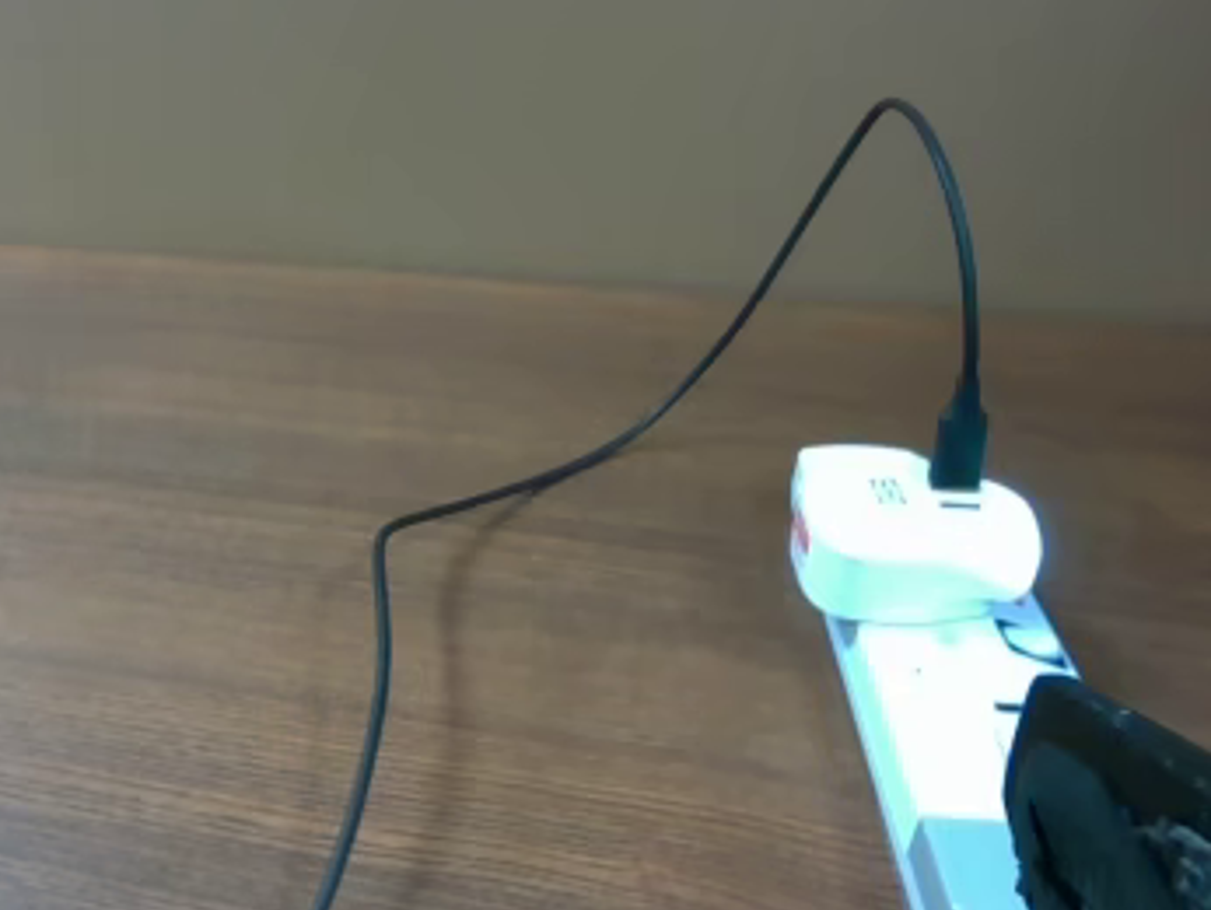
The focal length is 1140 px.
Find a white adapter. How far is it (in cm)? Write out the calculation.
Position in the image: (915, 554)
Opposite edges: (854, 710), (1065, 659)
Size in the image = √((1065 - 854)² + (710 - 659)²) = 217 px
True size ≈ 6.5 cm
Distance = focal length × true size / size in the image = 1140 × 6.5 / 217 = 34.1 cm
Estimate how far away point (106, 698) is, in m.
0.347
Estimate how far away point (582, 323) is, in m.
0.587
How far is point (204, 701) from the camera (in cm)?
34.6
